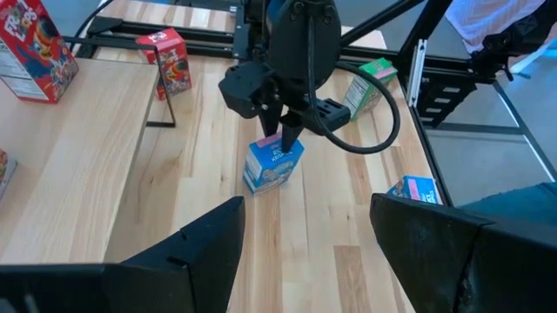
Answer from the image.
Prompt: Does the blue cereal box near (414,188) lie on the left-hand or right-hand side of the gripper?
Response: right

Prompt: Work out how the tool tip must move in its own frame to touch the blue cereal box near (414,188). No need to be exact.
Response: right: 18 centimeters, down: 12 centimeters, forward: 28 centimeters

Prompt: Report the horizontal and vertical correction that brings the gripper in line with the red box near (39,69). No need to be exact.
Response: left: 29 centimeters, up: 4 centimeters

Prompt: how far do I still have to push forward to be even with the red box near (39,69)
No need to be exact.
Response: 24 centimeters

